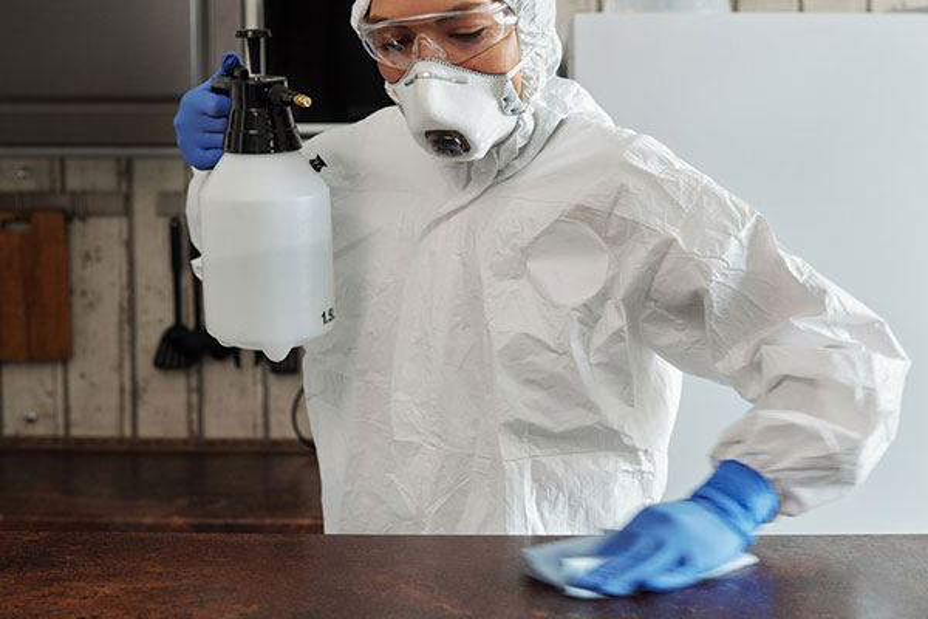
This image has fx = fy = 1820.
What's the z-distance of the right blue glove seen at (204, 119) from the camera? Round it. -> I'd estimate 6 feet.
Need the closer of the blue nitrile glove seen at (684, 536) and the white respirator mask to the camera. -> The blue nitrile glove is in front.
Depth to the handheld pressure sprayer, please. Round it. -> Its depth is about 6 feet.
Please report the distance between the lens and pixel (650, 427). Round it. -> That's 6 feet.
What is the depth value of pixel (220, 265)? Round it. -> The camera is 6 feet from pixel (220, 265).
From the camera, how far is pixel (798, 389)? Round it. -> Approximately 5 feet.
